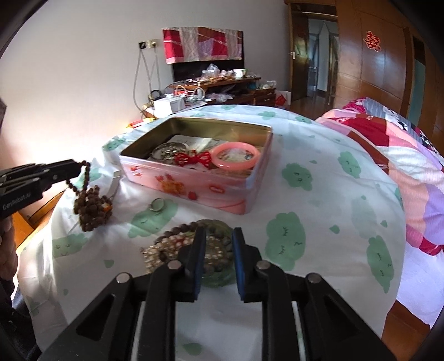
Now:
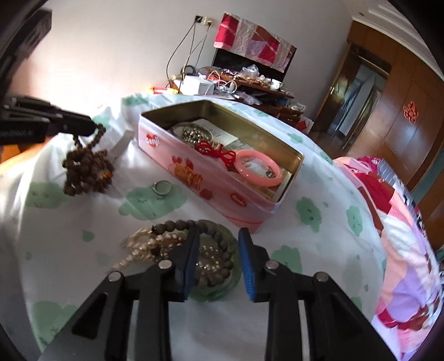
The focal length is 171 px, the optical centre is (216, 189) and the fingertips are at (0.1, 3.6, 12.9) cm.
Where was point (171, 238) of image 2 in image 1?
[174, 239]
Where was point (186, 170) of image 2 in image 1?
[170, 183]
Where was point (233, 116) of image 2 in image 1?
[200, 121]
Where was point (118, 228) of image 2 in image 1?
[130, 250]
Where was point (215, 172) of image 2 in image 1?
[194, 175]
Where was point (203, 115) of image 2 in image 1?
[175, 132]
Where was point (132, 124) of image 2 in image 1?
[118, 164]
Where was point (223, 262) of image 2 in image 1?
[224, 247]
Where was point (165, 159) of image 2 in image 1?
[152, 181]
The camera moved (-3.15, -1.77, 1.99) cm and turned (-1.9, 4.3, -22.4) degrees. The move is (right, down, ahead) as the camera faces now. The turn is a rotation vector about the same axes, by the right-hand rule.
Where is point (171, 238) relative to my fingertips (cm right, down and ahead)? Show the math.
In image 1: (174, 239)
Lens distortion: too large to triangulate
Depth by eye ≈ 11.9 cm
Right of the camera ≈ -3.4 cm
Down from the camera ≈ 3.6 cm
From the fingertips = (right, down, depth) - fingertips = (-3.4, 3.6, 11.9) - (0.1, 3.6, 12.9) = (-3.5, 0.0, -1.0) cm
Between the fingers? maybe
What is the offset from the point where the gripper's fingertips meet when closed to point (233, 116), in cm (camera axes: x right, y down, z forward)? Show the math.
In image 1: (200, 121)
Lens distortion: too large to triangulate
Depth by eye ≈ 27.4 cm
Right of the camera ≈ 2.9 cm
Down from the camera ≈ -12.5 cm
From the fingertips = (right, down, depth) - fingertips = (2.9, -12.5, 27.4) - (0.1, 3.6, 12.9) = (2.8, -16.1, 14.5) cm
Between the fingers? no
